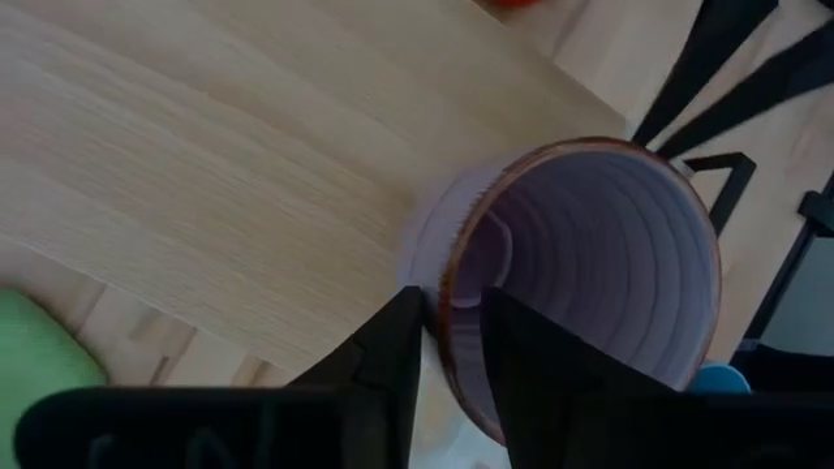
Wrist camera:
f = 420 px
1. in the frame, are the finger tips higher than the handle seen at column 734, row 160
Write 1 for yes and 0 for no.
0
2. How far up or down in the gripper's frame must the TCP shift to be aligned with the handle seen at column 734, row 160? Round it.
up: 2 cm
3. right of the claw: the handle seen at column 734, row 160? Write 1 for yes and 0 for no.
1
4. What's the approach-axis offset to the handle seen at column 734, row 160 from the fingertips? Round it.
11 cm
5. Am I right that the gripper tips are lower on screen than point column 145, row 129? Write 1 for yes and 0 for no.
1
